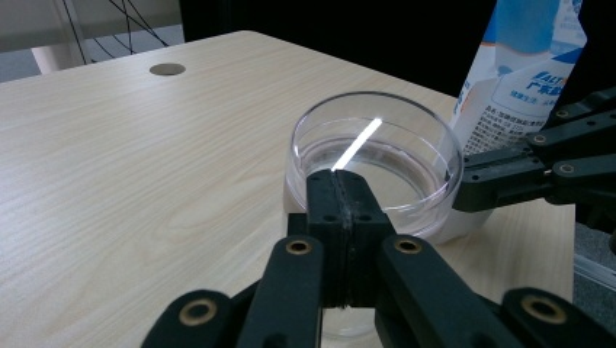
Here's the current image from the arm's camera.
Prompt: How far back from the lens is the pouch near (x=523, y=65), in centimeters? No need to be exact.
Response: 17 centimeters.

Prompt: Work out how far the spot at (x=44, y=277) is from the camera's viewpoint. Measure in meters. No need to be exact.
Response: 0.19 meters.

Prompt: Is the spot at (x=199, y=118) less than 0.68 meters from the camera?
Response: Yes.

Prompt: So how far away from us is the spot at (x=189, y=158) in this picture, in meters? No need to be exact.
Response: 0.30 meters.

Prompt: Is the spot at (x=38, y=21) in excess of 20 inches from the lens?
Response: Yes.

